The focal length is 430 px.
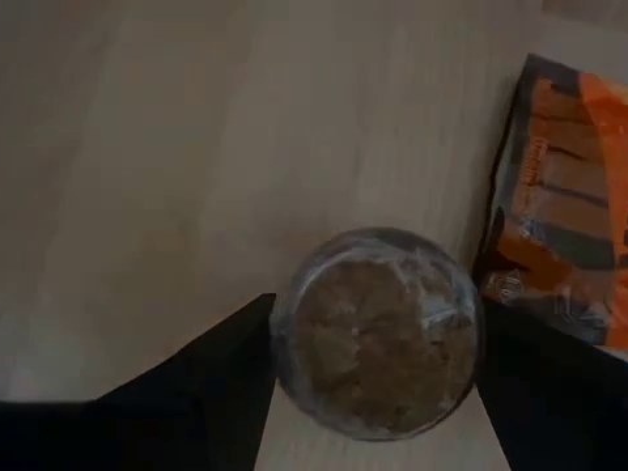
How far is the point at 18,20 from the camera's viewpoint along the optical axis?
14.1 centimetres

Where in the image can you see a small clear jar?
(380, 331)

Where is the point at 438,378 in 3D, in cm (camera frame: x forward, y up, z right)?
(7.8, -2.7, 2.4)

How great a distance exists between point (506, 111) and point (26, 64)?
0.509 ft

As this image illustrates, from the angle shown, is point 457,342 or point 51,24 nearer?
point 457,342

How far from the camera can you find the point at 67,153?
13.7 centimetres

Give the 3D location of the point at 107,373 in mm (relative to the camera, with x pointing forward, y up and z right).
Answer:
(132, -42, -63)

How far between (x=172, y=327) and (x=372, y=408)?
7.7cm

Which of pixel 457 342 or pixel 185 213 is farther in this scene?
pixel 185 213

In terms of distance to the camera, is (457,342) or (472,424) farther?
(472,424)

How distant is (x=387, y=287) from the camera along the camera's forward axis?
8.0cm

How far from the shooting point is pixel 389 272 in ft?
0.262

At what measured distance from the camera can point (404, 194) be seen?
0.133m

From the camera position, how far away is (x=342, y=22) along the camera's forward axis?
0.137 m

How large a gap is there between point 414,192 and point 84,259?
0.105 meters

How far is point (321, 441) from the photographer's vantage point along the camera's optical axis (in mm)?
129

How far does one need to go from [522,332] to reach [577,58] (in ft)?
0.345

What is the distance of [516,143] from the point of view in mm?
119
